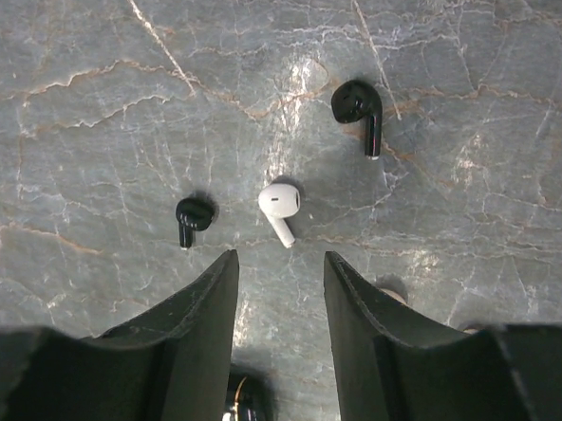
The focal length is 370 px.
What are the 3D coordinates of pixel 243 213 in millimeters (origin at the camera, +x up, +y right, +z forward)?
(-2, -18, 180)

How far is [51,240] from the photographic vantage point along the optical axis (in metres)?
0.228

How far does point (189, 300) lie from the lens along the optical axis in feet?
0.314

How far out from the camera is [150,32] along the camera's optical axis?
6.34 inches

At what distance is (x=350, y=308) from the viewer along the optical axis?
0.090 meters

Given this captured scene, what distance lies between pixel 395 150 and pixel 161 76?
0.354ft

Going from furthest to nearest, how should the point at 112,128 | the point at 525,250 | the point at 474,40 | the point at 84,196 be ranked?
the point at 84,196 → the point at 112,128 → the point at 525,250 → the point at 474,40

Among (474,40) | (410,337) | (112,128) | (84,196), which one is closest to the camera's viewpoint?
(410,337)

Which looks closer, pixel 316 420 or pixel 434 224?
pixel 434 224

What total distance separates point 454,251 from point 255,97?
0.107m

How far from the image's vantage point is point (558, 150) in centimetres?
13.1

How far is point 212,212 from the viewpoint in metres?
0.182

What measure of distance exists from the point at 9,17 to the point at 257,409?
0.236 meters

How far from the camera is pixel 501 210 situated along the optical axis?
14.4 cm

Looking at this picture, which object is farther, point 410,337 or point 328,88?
point 328,88

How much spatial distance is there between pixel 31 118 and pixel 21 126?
10 millimetres

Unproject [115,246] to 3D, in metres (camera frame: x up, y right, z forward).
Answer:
(-0.020, -0.095, 0.214)

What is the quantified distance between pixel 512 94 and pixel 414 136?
0.036 meters

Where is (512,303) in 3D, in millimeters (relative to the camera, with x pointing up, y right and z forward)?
(-40, 99, 157)

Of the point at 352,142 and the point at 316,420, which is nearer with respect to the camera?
the point at 352,142

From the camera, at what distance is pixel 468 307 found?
163mm

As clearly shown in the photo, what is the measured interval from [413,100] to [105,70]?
14.0 cm

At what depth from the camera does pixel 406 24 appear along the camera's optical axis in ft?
0.431
